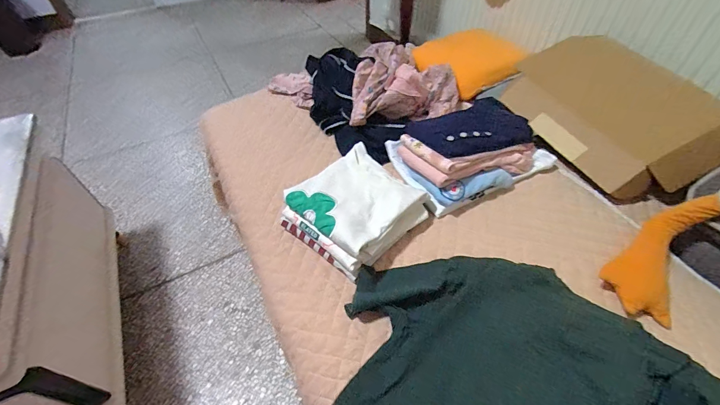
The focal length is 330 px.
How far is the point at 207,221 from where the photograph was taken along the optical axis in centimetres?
127.8

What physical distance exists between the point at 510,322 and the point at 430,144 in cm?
37.2

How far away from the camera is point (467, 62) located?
1.15 metres

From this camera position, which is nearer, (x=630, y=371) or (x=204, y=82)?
(x=630, y=371)

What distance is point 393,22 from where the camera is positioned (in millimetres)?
1970

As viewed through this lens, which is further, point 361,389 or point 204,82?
point 204,82

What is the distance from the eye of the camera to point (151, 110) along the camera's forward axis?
1.86 metres

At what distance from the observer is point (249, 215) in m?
0.77

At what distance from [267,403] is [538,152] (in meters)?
0.92

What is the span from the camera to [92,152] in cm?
156.8

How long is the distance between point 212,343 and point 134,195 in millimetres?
787

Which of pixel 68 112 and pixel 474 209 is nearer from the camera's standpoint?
pixel 474 209

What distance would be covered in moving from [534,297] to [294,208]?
0.45 m

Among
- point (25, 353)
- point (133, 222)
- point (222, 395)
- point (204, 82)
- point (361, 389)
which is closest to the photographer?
point (361, 389)

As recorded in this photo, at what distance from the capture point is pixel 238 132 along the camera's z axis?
90.9cm

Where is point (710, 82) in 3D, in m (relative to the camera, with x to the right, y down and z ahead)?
(0.817, -0.280, 0.779)

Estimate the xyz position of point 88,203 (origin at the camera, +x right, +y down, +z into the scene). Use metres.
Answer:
(-0.804, 0.003, 0.991)

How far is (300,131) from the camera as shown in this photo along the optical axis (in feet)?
2.95

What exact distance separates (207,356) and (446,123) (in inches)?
34.90

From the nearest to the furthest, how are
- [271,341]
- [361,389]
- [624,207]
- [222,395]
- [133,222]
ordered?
[361,389], [624,207], [222,395], [271,341], [133,222]

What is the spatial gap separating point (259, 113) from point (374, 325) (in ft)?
2.25

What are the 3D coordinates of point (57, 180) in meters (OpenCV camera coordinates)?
(-0.800, -0.059, 0.886)

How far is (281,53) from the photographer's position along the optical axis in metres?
2.27
